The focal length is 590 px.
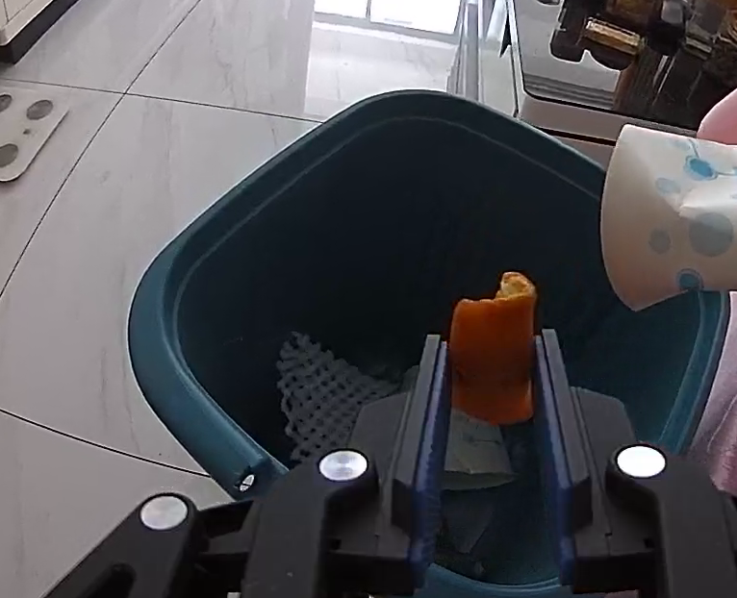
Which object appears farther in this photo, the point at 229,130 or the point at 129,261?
the point at 229,130

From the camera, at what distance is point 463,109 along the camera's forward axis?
0.26m

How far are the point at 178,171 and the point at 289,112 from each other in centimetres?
29.4

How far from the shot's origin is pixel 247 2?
5.017 feet

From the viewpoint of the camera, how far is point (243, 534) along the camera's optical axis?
0.08 metres

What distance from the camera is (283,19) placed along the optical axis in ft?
4.90

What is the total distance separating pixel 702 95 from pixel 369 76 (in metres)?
0.80

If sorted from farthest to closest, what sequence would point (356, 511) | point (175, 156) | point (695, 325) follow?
point (175, 156), point (695, 325), point (356, 511)

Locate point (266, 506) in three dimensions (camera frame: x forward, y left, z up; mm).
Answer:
(78, 15, -29)

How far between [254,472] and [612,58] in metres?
0.87

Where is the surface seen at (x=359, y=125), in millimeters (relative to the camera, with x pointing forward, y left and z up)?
(254, 5, 76)

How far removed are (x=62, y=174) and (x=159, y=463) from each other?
64.0cm

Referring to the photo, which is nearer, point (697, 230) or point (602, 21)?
point (697, 230)

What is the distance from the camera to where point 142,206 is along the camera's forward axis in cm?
105.7

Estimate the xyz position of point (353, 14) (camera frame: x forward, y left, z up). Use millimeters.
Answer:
(1542, 65, 793)

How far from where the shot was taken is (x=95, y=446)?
0.79 m

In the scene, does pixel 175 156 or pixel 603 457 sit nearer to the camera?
pixel 603 457

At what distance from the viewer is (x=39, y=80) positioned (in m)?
1.25

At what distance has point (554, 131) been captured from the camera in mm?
729

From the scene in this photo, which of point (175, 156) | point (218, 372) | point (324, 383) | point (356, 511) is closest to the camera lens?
point (356, 511)

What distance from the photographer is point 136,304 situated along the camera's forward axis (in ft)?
0.63

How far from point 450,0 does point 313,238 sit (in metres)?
1.67

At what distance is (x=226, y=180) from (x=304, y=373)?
0.89m
